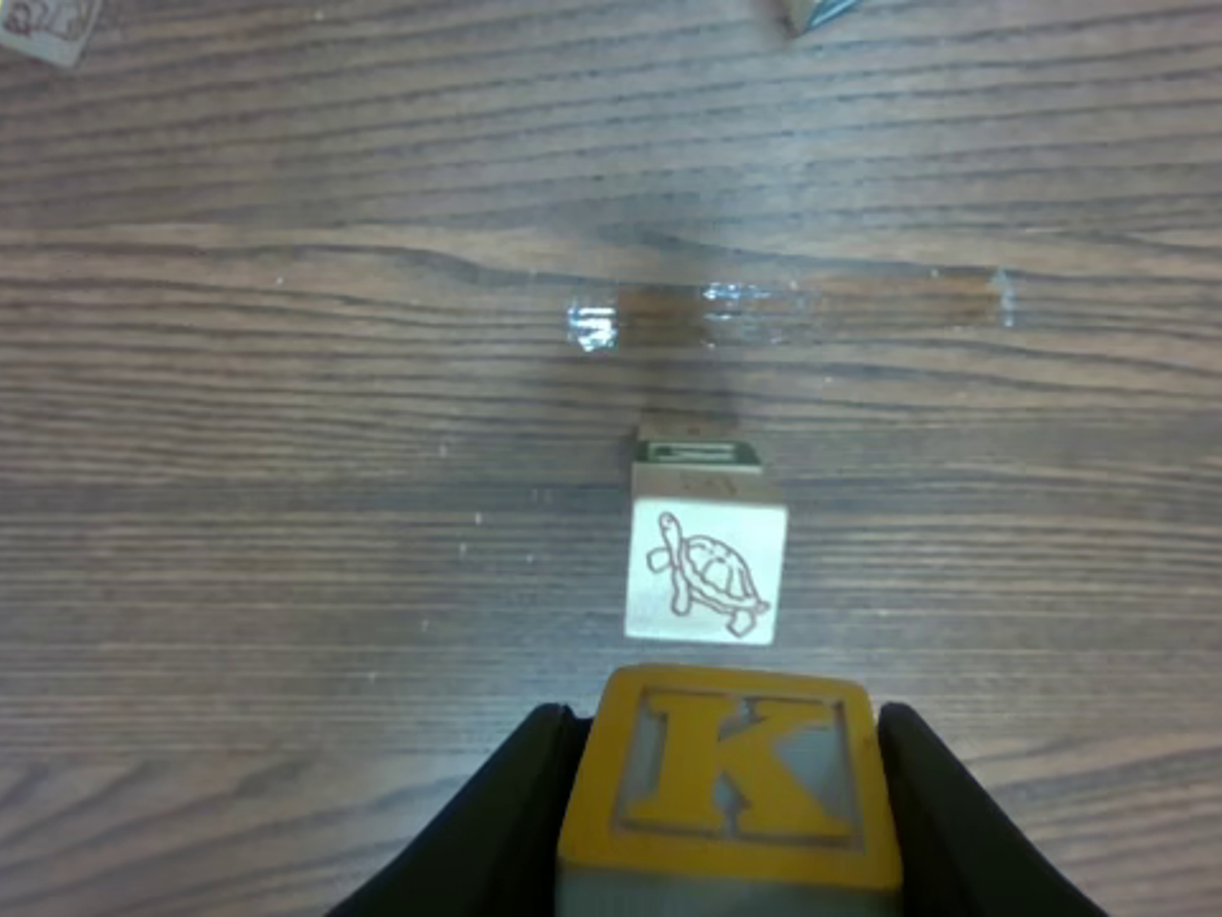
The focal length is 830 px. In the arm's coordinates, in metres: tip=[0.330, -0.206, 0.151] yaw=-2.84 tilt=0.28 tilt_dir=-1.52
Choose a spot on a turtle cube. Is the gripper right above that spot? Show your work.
Turtle cube: at (709, 505)
Spot straight below the gripper: (694, 752)
Gap right in the picture ≈ 0.007 m
Gap up in the picture ≈ 0.013 m
Picture right, in the arm's axes = (cos(yaw), sin(yaw)) = (cos(-2.84), sin(-2.84)) = (-0.955, -0.297)
Picture up, in the arm's axes = (-sin(yaw), cos(yaw)) = (0.297, -0.955)
Move = gap right × picture right + gap up × picture up = 0.007 × (-0.955, -0.297) + 0.013 × (0.297, -0.955) = (-0.003, -0.014) m
New position = tip + move = (0.330, -0.206) + (-0.003, -0.014) = (0.327, -0.220) m
Length of the move = √((-0.003)² + (-0.014)²) = 0.014 m
Lined up (within 0.02 m)? 0.014 < 0.02, so yes
